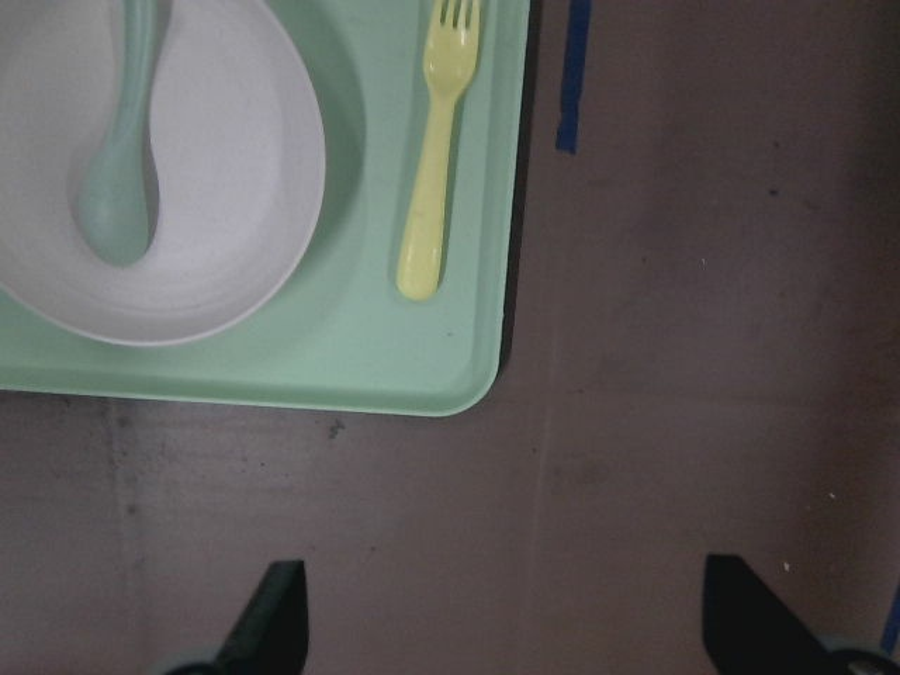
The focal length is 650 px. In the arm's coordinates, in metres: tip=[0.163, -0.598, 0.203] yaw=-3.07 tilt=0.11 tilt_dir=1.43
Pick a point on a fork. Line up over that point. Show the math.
Fork: pixel (452, 42)
Spot straight below the gripper: (485, 365)
Offset right in the image: about -0.014 m
Offset up in the image: about 0.164 m
Image right, in the arm's axes = (cos(yaw), sin(yaw)) = (cos(-3.07), sin(-3.07)) = (-0.997, -0.072)
Image up, in the arm's axes = (-sin(yaw), cos(yaw)) = (0.072, -0.997)
Move = offset right * image right + offset up * image up = -0.014 * (-0.997, -0.072) + 0.164 * (0.072, -0.997) = (0.026, -0.163) m
New position = tip + move = (0.163, -0.598) + (0.026, -0.163) = (0.189, -0.761) m
Length of the move = sqrt(0.026^2 + (-0.163)^2) = 0.165 m
Lined up to begin with (within 0.02 m)? 0.165 >= 0.02, so no
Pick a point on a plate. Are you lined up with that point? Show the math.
Plate: pixel (235, 120)
Spot straight below the gripper: (485, 365)
Offset right in the image: about -0.124 m
Offset up in the image: about 0.131 m
Image right, in the arm's axes = (cos(yaw), sin(yaw)) = (cos(-3.07), sin(-3.07)) = (-0.997, -0.072)
Image up, in the arm's axes = (-sin(yaw), cos(yaw)) = (0.072, -0.997)
Move = offset right * image right + offset up * image up = -0.124 * (-0.997, -0.072) + 0.131 * (0.072, -0.997) = (0.133, -0.122) m
New position = tip + move = (0.163, -0.598) + (0.133, -0.122) = (0.296, -0.720) m
Length of the move = sqrt(0.133^2 + (-0.122)^2) = 0.180 m
Lined up (within 0.02 m)? 0.180 >= 0.02, so no
